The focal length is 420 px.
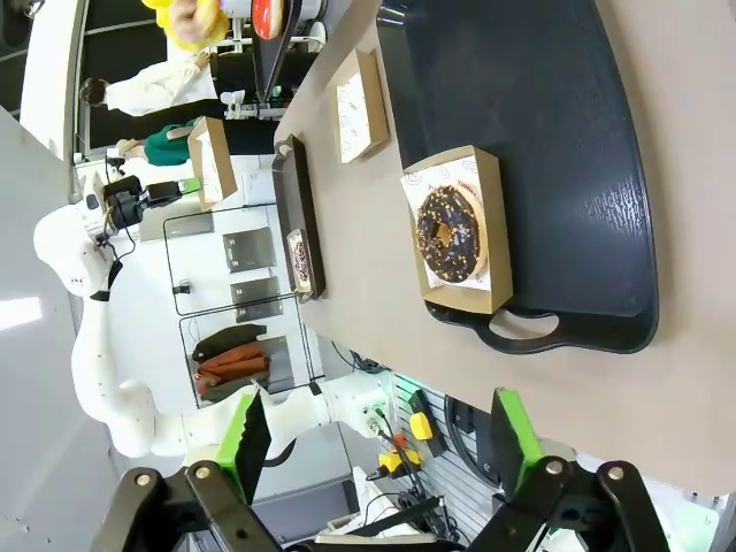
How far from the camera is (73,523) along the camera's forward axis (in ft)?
6.973

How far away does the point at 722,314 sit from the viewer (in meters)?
0.187

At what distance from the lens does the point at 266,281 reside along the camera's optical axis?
4.453 m

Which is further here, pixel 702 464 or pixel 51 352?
pixel 51 352

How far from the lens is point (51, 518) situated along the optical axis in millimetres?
1862

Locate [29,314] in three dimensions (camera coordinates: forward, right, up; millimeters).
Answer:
(2420, -2597, -217)

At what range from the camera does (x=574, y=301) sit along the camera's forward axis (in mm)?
301

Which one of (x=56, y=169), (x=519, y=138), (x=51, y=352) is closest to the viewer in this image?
(x=519, y=138)

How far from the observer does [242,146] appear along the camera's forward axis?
2880 mm

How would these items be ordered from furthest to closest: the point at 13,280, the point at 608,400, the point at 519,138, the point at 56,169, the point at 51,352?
the point at 56,169
the point at 51,352
the point at 13,280
the point at 519,138
the point at 608,400

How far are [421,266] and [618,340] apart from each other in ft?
0.814

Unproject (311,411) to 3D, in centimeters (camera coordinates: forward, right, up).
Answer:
(102.4, -14.9, -31.9)

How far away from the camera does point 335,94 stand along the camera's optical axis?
0.630m

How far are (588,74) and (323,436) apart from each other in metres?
4.772

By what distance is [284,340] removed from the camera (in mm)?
4524

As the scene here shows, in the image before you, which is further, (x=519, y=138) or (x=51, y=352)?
(x=51, y=352)

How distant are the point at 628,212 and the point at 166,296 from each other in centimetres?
444.8

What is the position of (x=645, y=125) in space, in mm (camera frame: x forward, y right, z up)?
(214, 178, 104)

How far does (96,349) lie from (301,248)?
0.505 m

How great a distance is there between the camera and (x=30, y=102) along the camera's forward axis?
2822mm

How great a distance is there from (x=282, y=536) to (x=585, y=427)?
5237mm

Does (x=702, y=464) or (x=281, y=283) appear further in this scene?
(x=281, y=283)

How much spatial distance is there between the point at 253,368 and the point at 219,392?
1.457ft
